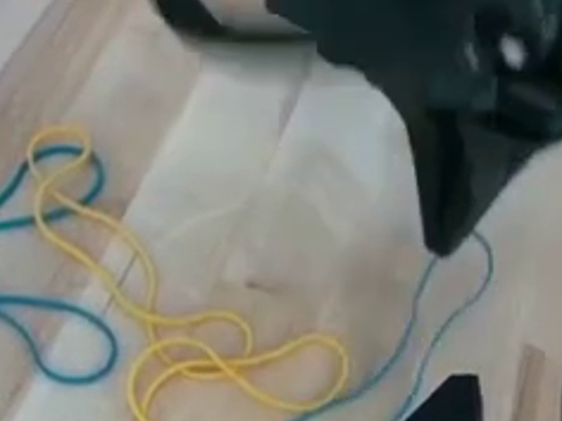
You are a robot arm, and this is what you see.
> how far is it the spot at pixel (103, 177) to the spot at pixel (348, 334)
[inches] A rough figure will do. Digits only.
5
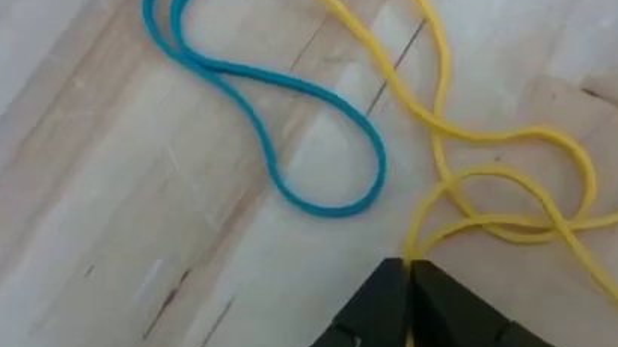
> how far is it the spot at pixel (449, 49) to the spot at pixel (207, 313)
[inches] A rough figure will do. Digits only.
3
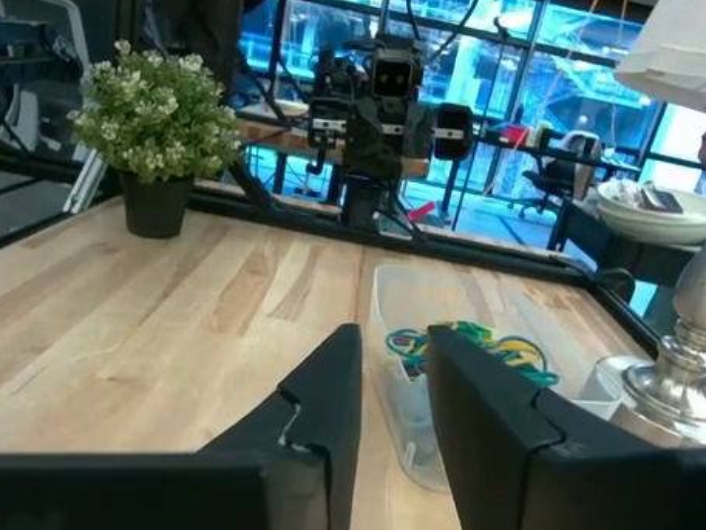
> how far is it the spot at pixel (342, 489) to the spot at pixel (277, 234)
[inches] A rough figure will do. Digits only.
27
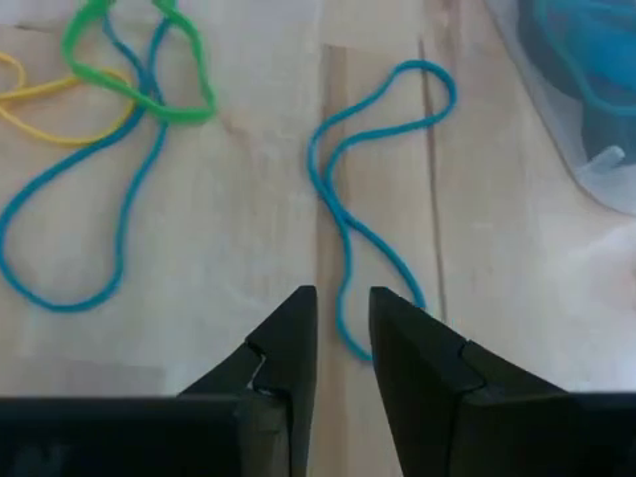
> how far is it the spot at pixel (231, 366) to the spot at pixel (51, 100)
[inches] A rough figure will do. Digits only.
6
